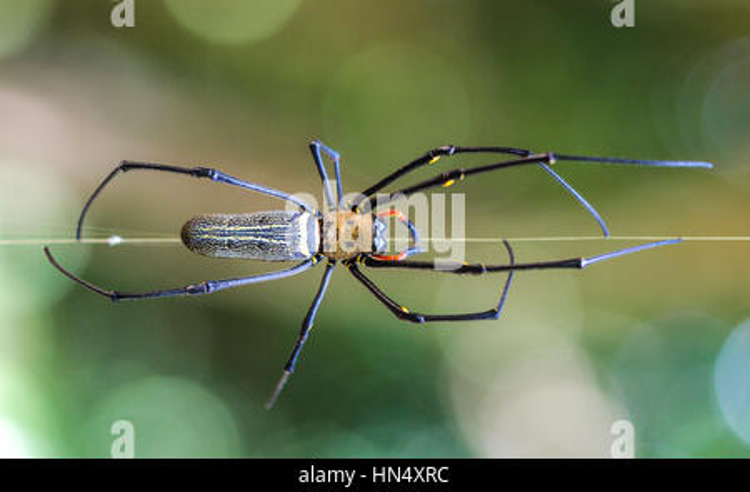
The real-world width of the spider is close to 5.8 cm.
Measured along its longest side, the spider is about 15.0 cm.
